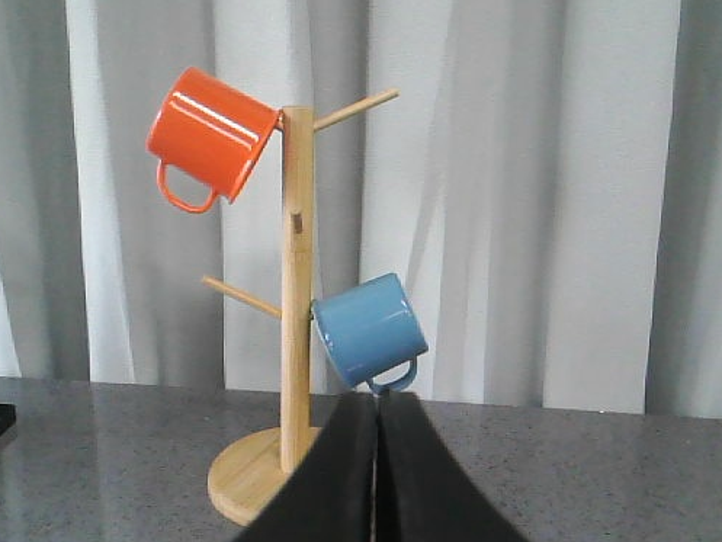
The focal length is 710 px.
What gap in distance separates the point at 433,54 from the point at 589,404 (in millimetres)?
363

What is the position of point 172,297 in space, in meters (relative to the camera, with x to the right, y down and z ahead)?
(-0.190, 0.026, 0.724)

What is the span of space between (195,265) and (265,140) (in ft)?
0.917

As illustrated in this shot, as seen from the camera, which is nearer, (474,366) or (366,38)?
(366,38)

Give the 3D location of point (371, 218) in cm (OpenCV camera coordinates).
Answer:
(0.9, -4.8, 65.8)

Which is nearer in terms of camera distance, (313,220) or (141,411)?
(313,220)

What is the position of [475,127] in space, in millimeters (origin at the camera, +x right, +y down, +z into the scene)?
(100, -125, 621)

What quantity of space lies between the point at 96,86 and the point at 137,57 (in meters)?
0.045

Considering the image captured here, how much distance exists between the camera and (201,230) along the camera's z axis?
2.321 ft

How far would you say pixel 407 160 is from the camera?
0.630 m

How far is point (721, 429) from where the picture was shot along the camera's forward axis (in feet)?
2.196

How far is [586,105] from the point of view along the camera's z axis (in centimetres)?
60.8

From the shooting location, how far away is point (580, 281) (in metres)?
0.655

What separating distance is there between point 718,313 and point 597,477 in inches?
7.87

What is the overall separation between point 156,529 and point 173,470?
0.072 metres

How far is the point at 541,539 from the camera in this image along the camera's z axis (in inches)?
20.07

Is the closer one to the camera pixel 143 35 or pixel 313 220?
pixel 313 220

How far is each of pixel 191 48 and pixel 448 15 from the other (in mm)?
235

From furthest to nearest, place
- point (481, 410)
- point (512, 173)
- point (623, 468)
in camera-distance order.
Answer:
point (481, 410)
point (512, 173)
point (623, 468)

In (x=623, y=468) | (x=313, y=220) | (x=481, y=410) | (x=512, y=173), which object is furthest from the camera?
(x=481, y=410)

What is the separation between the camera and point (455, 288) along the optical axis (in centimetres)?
66.9

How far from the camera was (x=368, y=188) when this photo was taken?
2.141 feet

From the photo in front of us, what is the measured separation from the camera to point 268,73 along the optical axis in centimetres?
60.1
